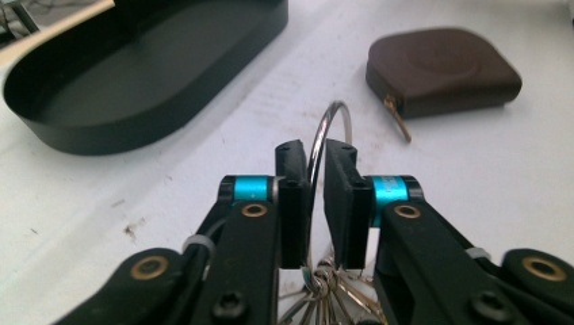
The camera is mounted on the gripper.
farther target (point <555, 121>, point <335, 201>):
point <555, 121>
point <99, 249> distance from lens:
17 cm
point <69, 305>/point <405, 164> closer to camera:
point <69, 305>
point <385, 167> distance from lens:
20 cm
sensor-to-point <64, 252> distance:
17 cm
